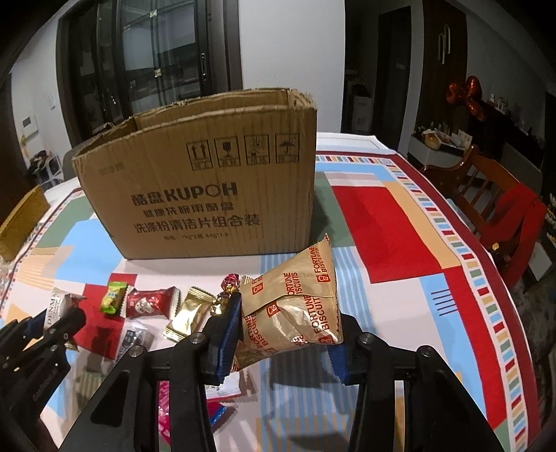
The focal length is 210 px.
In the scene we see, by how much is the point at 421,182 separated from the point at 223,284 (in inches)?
15.59

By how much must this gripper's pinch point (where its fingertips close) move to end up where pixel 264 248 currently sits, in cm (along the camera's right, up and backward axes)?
(-1.8, 2.8, -8.8)

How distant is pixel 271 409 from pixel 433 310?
6.85 inches

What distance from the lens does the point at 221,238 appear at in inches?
8.01

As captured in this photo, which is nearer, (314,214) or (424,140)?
(314,214)

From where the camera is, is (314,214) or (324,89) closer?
(314,214)

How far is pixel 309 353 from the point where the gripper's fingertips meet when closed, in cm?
6.2

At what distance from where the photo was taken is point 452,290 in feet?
0.582

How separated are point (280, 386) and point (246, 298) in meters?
0.085

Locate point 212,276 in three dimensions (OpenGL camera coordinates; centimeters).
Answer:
(-6.9, -3.8, -20.7)

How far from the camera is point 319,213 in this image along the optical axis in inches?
10.88

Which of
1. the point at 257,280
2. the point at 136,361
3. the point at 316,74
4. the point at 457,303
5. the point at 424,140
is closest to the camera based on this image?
the point at 136,361

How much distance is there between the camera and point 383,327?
162mm

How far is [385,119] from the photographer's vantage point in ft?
7.942

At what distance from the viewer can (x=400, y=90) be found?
6.106ft

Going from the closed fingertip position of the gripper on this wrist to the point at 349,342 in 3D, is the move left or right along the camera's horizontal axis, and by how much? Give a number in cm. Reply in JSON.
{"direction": "right", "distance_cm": 2.5}

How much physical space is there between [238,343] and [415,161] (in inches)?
98.25

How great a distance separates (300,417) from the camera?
0.114m

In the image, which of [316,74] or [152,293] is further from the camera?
[316,74]

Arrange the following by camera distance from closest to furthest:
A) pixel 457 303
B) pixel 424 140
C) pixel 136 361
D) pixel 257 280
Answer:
pixel 136 361, pixel 257 280, pixel 457 303, pixel 424 140

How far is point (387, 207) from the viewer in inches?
11.23

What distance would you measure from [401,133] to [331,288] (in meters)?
2.771

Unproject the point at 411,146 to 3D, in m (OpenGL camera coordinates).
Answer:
(1.413, 1.002, -1.847)

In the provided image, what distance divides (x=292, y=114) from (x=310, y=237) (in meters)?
0.147

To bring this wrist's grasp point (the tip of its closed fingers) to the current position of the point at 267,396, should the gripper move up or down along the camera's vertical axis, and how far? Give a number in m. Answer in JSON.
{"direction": "down", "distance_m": 0.079}

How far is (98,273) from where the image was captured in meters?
0.205

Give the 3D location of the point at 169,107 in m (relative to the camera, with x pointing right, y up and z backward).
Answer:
(-0.151, 0.176, -0.219)
